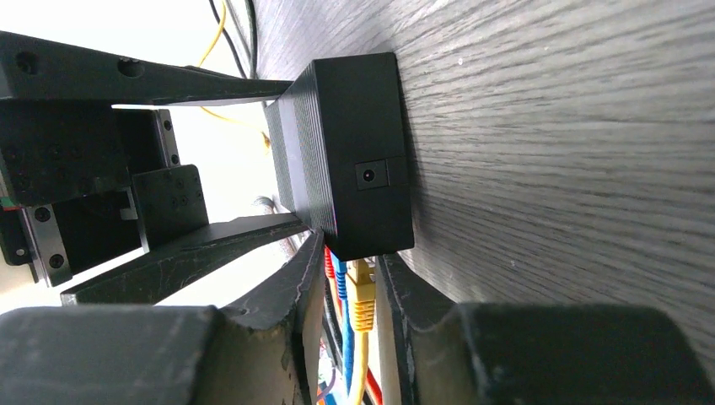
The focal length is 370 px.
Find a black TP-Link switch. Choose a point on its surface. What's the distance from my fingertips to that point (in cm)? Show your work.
Where the fingertips would meet: at (352, 245), depth: about 14.9 cm
Black TP-Link switch: at (335, 114), depth: about 11.5 cm
Ahead = object depth - fingertip depth = 11.5 - 14.9 = -3.4 cm
Right of the fingertips: about -0.4 cm
Down from the fingertips: about -4.5 cm
Distance = sqrt(ahead^2 + right^2 + down^2) = sqrt((-3.4)^2 + (-0.4)^2 + (-4.5)^2) = 5.7 cm
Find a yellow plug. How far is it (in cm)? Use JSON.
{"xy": [361, 273], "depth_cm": 14.4}
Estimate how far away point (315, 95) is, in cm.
11.6
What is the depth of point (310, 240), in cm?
13.9
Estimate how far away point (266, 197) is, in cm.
77.4
